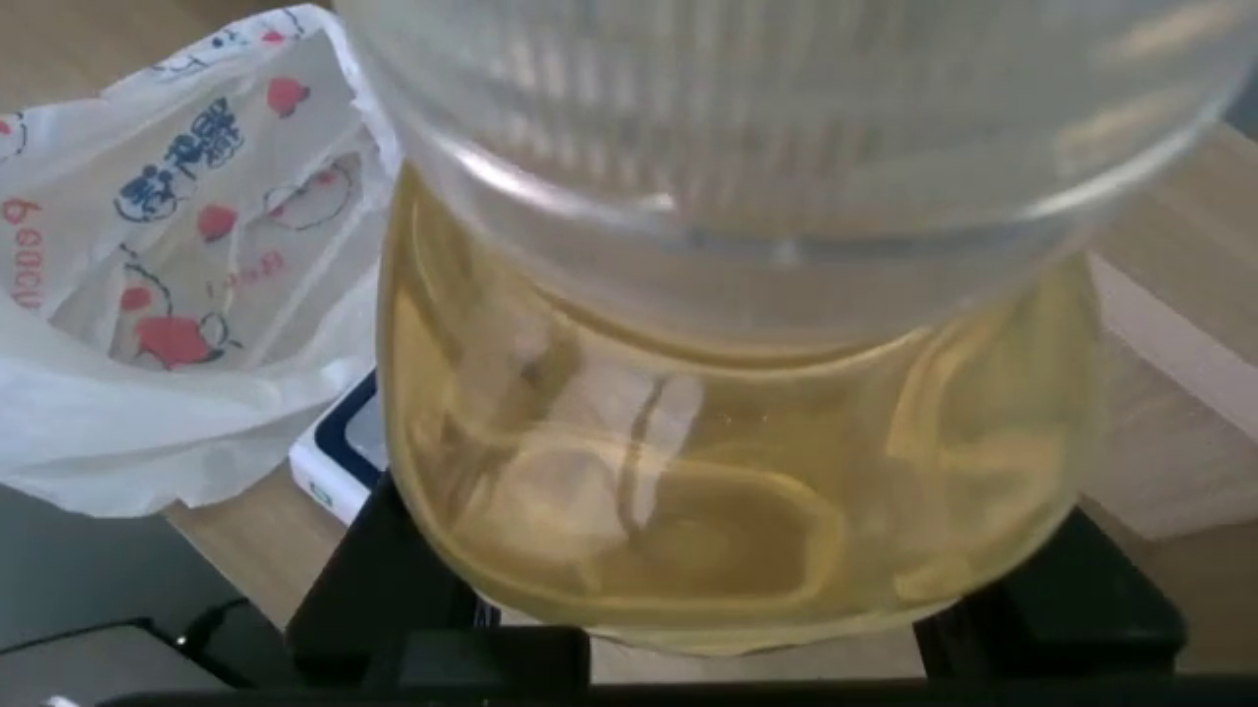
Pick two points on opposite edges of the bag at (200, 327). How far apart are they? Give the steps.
Real size: about 29.4 cm
Edges: (200, 42), (200, 503)
Apparent size = 503 - 42 = 461 px
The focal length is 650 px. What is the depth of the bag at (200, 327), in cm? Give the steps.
Depth = focal length * real size / apparent size = 650 * 29.4 / 461 = 41.5 cm
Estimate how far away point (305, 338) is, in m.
0.44
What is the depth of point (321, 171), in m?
0.50
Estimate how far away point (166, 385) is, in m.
0.34
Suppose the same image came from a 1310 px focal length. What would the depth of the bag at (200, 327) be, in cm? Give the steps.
Depth = focal length * real size / apparent size = 1310 * 29.4 / 461 = 83.5 cm
